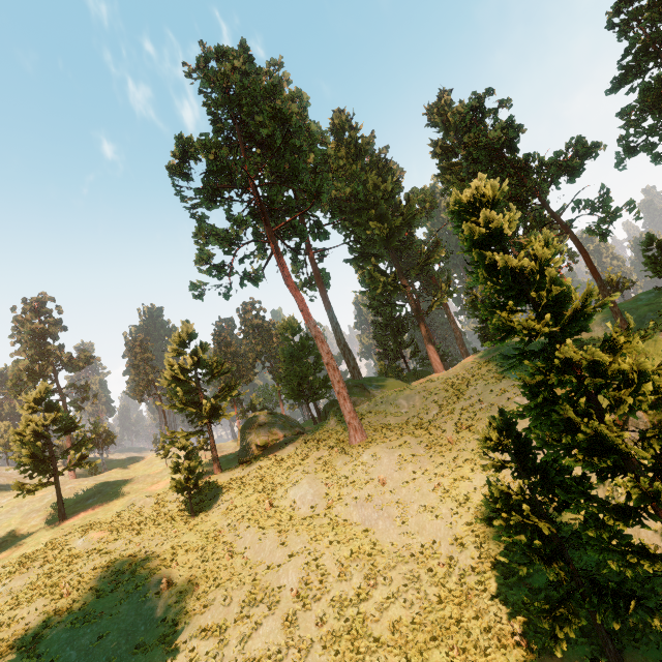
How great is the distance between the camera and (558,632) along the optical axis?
412 inches

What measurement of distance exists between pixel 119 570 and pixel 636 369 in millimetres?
29233

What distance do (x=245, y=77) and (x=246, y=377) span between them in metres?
47.8

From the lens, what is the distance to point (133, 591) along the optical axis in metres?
19.7

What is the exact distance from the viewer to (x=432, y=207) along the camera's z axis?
63.8 m

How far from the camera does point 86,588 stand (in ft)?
67.5

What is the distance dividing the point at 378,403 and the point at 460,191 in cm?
3231

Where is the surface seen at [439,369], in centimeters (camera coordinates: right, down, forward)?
(1593, 572, 4878)

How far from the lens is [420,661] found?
44.8 feet

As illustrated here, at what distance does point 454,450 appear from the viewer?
25062 mm

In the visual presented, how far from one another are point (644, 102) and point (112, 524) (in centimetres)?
5336

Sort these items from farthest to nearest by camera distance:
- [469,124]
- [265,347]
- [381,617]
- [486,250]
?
[265,347] > [469,124] > [381,617] > [486,250]

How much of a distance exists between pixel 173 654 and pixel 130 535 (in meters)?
11.9

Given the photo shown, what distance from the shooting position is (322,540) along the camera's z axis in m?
20.4

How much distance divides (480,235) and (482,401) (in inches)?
853

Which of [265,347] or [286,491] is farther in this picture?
[265,347]

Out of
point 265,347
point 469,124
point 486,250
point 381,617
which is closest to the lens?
point 486,250

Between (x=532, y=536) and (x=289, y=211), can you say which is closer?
(x=532, y=536)

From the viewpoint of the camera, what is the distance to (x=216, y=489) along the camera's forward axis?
30.5 m

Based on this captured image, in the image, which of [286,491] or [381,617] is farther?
[286,491]

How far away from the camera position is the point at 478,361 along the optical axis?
36.2 metres

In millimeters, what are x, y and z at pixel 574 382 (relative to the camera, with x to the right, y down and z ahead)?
(7003, 1472, 9516)

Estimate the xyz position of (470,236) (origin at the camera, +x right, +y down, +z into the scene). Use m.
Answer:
(4.68, -3.19, 11.14)
